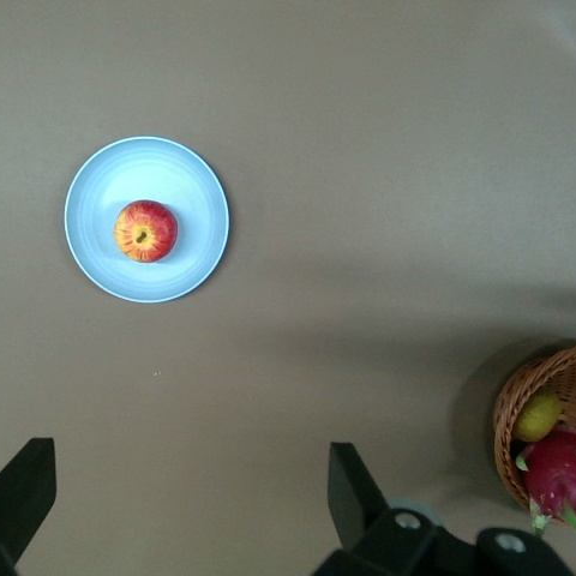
Query: If held right in front of the wrist camera, which would block more of the view, the small red-and-yellow apple near 144,227 or the blue plate near 155,168?
Result: The blue plate.
Query: If a lidar swept both from the same distance, which of the blue plate near 155,168 or the small red-and-yellow apple near 144,227 would it hit with fewer beams?
Result: The small red-and-yellow apple.
